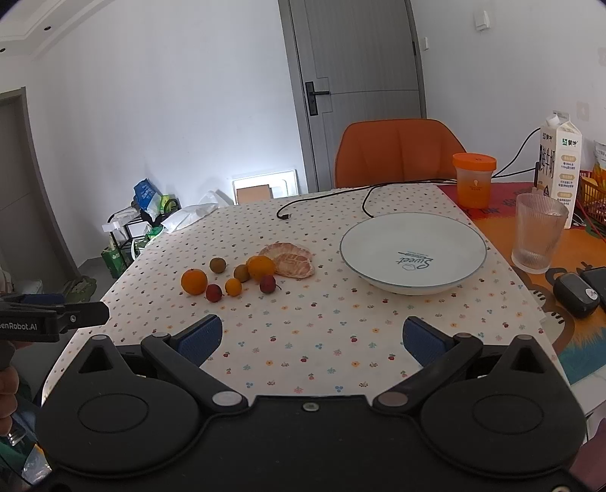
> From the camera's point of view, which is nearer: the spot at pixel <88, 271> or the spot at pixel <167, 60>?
the spot at pixel <167, 60>
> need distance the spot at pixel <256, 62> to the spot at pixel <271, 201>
about 1.4m
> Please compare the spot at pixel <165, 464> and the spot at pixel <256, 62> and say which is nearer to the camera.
the spot at pixel <165, 464>
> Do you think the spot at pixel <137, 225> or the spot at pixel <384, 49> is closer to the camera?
the spot at pixel <384, 49>
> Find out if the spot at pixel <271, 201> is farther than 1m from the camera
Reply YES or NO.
NO
